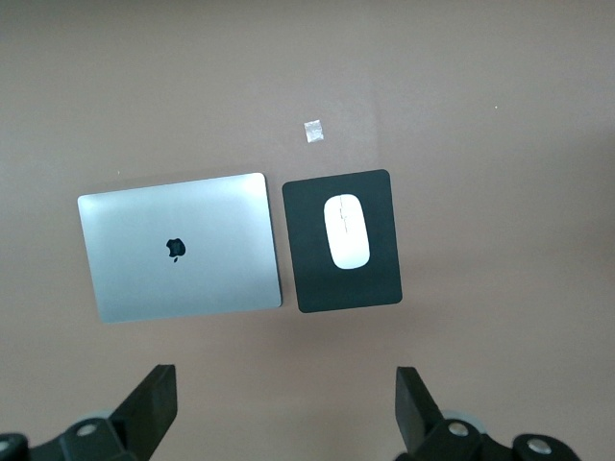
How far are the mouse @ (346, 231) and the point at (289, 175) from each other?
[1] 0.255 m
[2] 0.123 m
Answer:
[2]
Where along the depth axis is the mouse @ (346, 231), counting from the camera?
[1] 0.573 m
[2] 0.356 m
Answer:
[1]
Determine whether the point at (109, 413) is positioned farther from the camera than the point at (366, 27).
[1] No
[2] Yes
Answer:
[2]
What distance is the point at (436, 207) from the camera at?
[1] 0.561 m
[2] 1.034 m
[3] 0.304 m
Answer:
[1]
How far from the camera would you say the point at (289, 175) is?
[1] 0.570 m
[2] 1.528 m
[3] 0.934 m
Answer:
[1]
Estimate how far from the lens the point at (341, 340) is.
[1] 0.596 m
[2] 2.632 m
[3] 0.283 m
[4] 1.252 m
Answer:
[1]
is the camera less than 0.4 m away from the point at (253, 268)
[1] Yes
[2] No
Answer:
[2]
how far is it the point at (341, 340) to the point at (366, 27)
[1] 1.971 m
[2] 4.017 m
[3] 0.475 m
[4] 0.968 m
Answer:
[3]
